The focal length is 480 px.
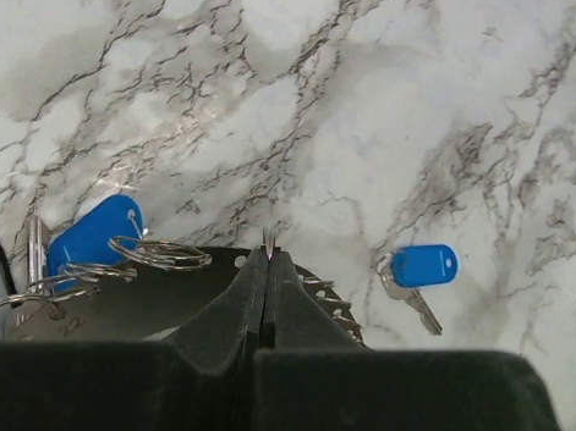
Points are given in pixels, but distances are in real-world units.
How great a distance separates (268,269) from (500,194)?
23.0 cm

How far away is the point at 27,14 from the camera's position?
0.622 ft

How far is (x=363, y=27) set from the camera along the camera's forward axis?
269mm

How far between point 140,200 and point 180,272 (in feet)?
0.116

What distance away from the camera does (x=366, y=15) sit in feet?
0.889

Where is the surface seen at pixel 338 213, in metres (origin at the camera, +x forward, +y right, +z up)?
(0.248, 0.026, 0.001)

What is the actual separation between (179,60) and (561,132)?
0.924 ft

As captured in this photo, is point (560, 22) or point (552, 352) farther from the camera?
point (560, 22)

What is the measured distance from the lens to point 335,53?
0.258 meters

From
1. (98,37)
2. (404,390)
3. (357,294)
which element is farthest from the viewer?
(357,294)

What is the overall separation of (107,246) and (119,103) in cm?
6.1

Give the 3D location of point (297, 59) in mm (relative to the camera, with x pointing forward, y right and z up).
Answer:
(246, 5, 81)

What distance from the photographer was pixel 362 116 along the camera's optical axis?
0.262 meters

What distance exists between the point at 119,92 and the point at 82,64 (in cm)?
1.8

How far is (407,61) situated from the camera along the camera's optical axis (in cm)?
28.2

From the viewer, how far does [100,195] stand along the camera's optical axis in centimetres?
19.5

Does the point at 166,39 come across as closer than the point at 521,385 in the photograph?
No

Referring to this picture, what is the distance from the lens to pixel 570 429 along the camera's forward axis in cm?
31.3

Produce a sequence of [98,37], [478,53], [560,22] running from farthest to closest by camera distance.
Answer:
[560,22] > [478,53] > [98,37]

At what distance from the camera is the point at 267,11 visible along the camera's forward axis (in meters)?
0.241

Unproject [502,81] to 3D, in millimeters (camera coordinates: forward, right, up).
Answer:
(320, 145, 91)

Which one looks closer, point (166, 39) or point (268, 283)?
point (268, 283)

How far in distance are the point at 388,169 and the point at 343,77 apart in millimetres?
56
